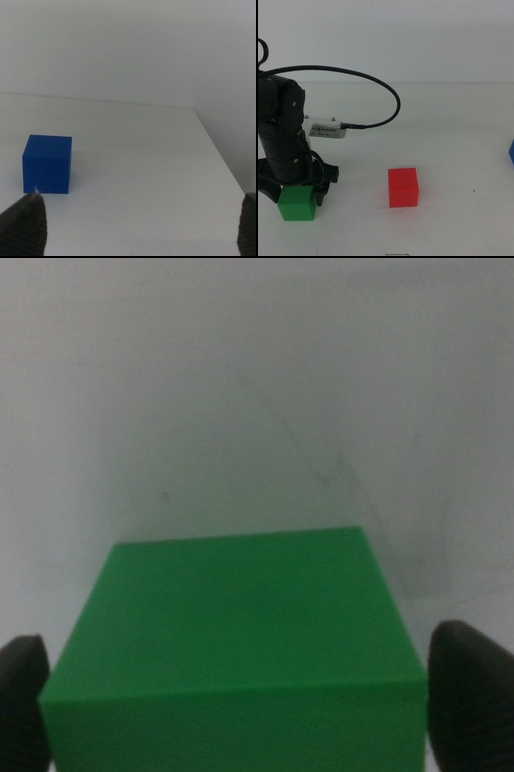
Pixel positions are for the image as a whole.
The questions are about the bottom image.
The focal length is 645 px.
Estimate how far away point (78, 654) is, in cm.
10.1
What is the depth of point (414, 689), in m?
0.09
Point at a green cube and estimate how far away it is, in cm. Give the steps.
Position in the image: (240, 644)
Edge pixels: (63, 650), (414, 650)
Apparent size = 414 − 63 = 351 px
Real size ≈ 5.4 cm
Depth = focal length × real size ÷ apparent size = 645 × 5.4 ÷ 351 = 9.9 cm
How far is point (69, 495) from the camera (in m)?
0.13
